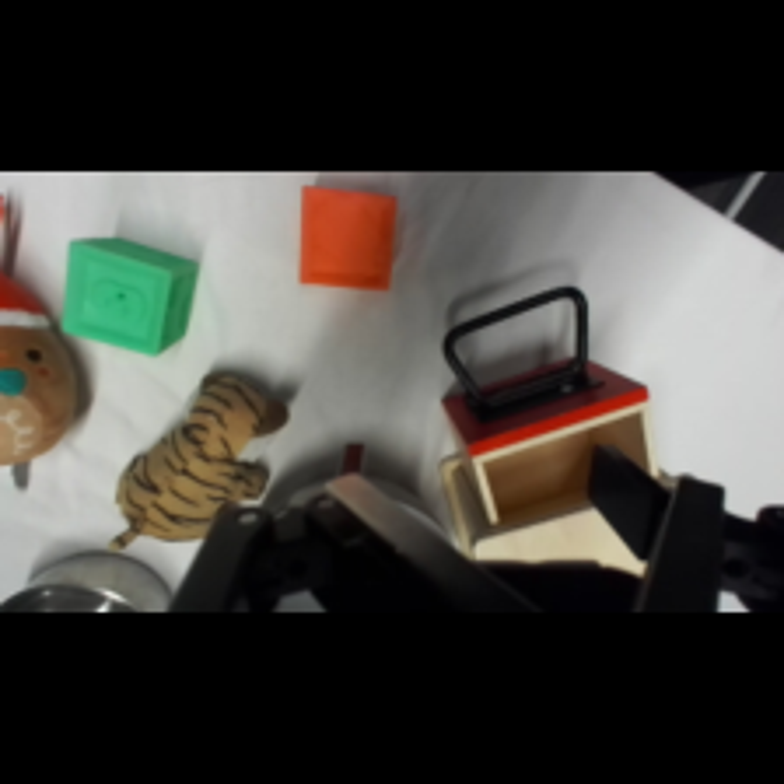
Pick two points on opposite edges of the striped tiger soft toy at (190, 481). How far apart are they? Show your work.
Physical size ≈ 13.2 cm
Opposite edges: (139, 538), (271, 393)
Size in the image = sqrt((271 - 139)^2 + (538 - 393)^2) = 196 px
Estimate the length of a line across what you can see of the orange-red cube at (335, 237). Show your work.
Physical size ≈ 5.4 cm
Opposite edges: (302, 235), (393, 242)
Size in the image = sqrt((393 - 302)^2 + (242 - 235)^2) = 91 px
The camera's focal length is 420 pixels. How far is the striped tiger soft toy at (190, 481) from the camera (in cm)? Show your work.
Distance from the camera = focal length * physical size / size in the image = 420 * 13.2 / 196 = 28.3 cm
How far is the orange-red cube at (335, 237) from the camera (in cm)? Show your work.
Distance from the camera = focal length * physical size / size in the image = 420 * 5.4 / 91 = 24.9 cm
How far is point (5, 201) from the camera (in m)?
0.267
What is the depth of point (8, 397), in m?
0.255
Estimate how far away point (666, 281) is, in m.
0.336
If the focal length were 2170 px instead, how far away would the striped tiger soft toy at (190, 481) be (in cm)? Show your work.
Distance from the camera = focal length * physical size / size in the image = 2170 * 13.2 / 196 = 146.1 cm
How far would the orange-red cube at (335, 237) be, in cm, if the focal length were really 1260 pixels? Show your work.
Distance from the camera = focal length * physical size / size in the image = 1260 * 5.4 / 91 = 74.8 cm
